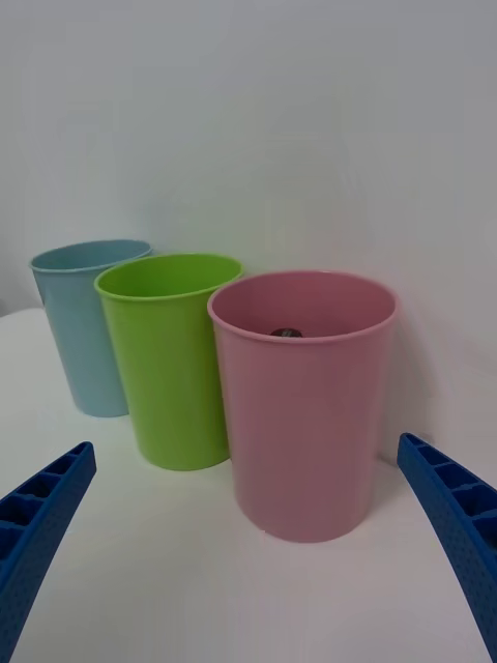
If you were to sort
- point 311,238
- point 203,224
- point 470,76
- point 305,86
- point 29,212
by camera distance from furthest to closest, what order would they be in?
point 29,212
point 203,224
point 311,238
point 305,86
point 470,76

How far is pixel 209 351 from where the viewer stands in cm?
41.9

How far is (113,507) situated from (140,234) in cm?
38.6

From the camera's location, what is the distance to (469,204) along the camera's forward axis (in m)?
0.330

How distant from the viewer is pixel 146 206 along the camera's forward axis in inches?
23.11

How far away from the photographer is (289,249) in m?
0.458

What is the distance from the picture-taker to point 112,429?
0.564 m

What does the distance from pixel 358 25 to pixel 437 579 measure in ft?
1.553

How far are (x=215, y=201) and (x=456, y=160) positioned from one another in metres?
0.272

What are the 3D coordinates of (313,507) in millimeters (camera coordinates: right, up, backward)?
(63, -156, -368)

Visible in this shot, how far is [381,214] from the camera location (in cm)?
37.9

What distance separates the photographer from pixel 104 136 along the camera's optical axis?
589mm

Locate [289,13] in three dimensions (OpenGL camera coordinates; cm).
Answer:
(4.1, 29.0, -36.4)

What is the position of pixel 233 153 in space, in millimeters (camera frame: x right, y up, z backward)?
(-12, 204, -457)

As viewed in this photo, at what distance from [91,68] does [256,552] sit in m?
0.635

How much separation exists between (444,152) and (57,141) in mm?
611

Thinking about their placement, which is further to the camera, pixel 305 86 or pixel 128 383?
pixel 128 383

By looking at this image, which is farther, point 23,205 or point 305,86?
point 23,205

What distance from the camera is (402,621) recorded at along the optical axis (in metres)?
0.320

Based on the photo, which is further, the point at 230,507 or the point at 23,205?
the point at 23,205

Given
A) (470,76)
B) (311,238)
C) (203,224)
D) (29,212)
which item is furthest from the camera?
(29,212)

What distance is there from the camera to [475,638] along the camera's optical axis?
1.006 ft

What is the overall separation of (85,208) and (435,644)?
72.5cm
